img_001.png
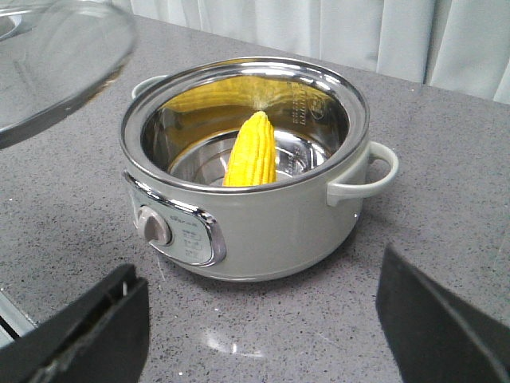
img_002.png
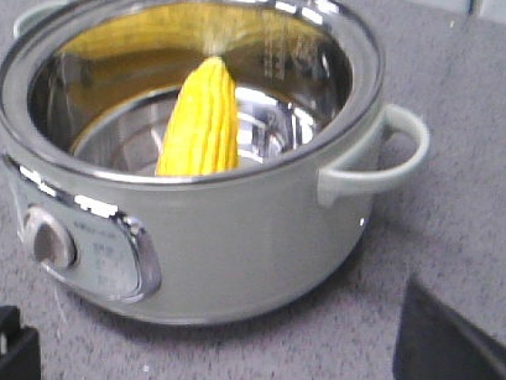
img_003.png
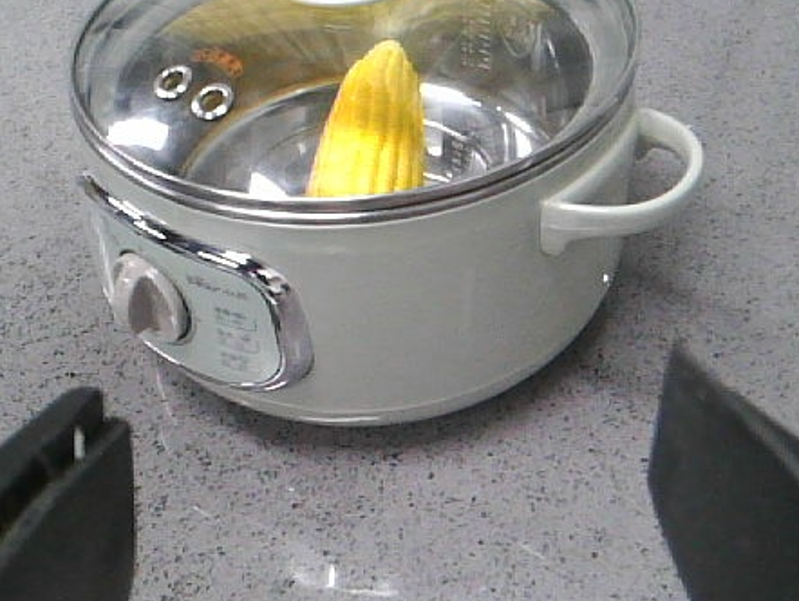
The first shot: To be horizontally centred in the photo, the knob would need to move right.
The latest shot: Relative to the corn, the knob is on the left in the image.
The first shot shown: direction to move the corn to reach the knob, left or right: left
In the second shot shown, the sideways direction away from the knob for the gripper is right.
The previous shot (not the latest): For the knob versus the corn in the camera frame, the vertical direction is down.
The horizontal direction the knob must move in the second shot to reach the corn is right.
